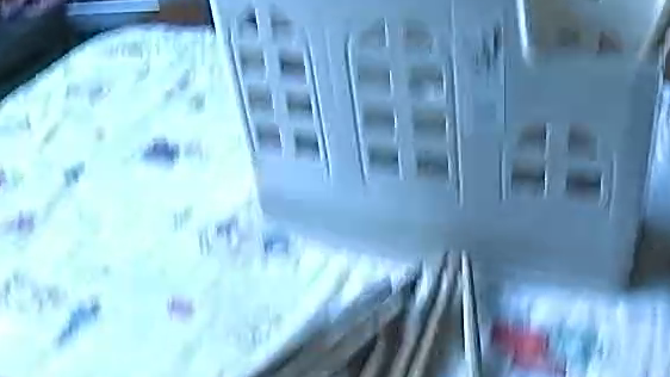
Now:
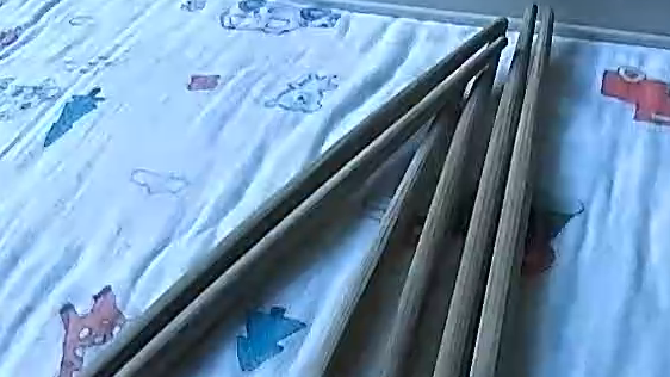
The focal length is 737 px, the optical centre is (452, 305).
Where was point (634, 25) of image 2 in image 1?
[535, 265]
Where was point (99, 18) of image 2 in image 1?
[102, 218]
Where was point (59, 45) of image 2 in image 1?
[67, 243]
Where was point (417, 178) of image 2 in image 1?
out of view
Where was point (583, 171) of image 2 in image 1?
out of view
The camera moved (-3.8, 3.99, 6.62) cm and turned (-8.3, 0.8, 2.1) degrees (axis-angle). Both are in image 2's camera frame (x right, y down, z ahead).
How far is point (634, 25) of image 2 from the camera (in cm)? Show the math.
Match in image 1: (535, 265)
Lens distortion: too large to triangulate
Estimated depth ≈ 24.6 cm
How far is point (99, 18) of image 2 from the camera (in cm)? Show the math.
Match in image 1: (102, 218)
Lens distortion: too large to triangulate
Estimated depth ≈ 29.7 cm
